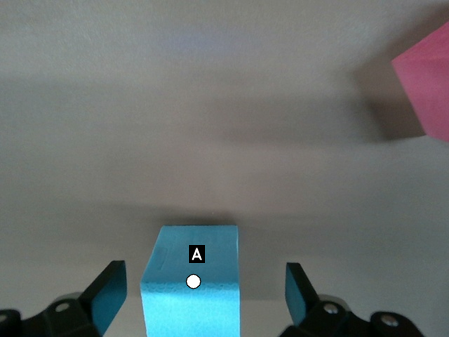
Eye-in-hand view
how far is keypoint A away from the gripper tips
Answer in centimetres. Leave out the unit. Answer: 1.3
